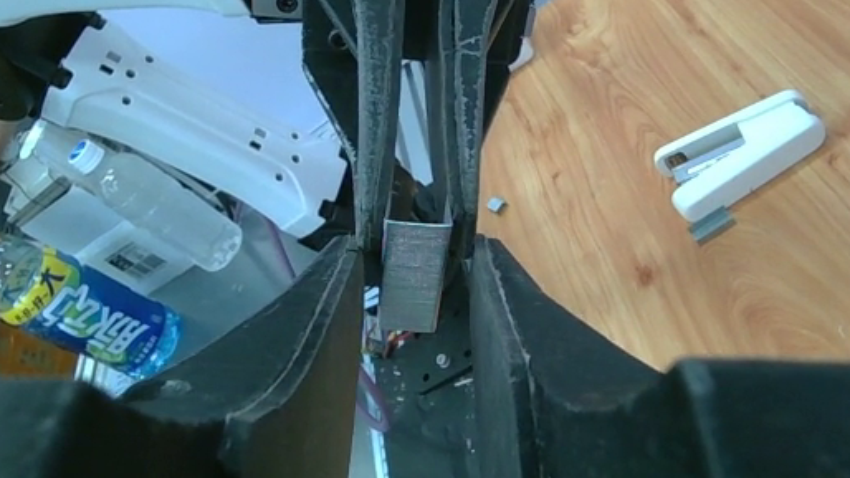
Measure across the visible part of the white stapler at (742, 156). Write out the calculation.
Actual size ≈ 10.1 cm
Endpoints: (673, 201), (809, 113)
Size in the image = √((809 - 673)² + (201 - 113)²) = 162 px
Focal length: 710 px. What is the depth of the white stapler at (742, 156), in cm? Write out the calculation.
Depth = focal length · actual size / size in the image = 710 · 10.1 / 162 = 44.3 cm
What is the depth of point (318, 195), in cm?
49.0
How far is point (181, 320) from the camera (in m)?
0.83
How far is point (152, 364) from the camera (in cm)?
78.3
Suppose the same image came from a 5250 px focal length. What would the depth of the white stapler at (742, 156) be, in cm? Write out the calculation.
Depth = focal length · actual size / size in the image = 5250 · 10.1 / 162 = 327.3 cm
